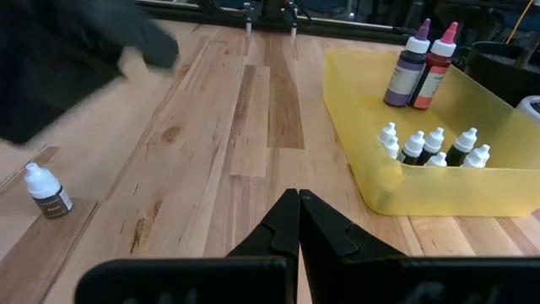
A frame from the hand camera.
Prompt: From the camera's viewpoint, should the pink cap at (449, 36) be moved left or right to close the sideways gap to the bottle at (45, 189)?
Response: left

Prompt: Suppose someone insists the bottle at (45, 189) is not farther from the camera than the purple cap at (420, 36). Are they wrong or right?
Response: right

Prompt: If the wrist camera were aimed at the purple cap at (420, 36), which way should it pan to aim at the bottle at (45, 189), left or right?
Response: left

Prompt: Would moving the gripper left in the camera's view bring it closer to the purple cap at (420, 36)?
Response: no

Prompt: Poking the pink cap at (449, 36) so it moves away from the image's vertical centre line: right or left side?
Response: left

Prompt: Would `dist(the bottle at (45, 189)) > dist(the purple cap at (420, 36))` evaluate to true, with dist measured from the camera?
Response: no

